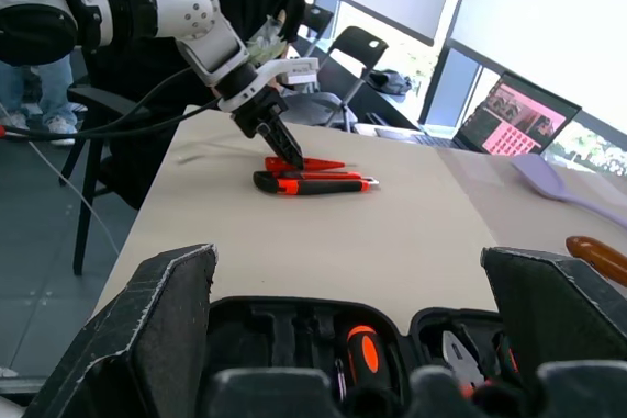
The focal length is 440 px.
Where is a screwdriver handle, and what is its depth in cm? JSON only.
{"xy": [369, 371], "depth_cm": 27.7}
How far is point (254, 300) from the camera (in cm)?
30.5
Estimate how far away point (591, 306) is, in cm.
6.5
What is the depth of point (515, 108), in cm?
102.1
